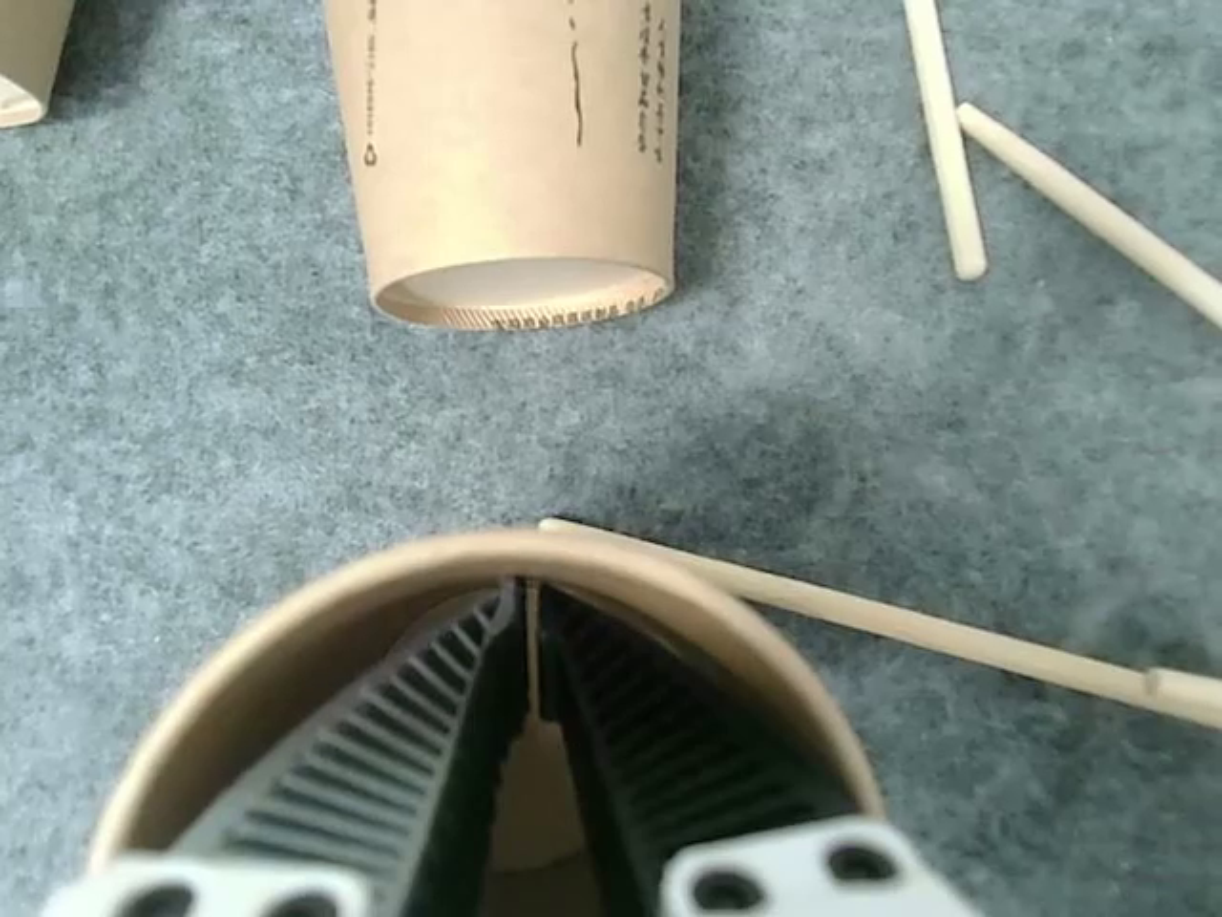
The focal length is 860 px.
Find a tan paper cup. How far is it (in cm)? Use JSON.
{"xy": [510, 125], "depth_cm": 12.5}
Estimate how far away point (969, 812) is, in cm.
15.3
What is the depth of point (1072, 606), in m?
0.15
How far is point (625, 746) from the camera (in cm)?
9.1
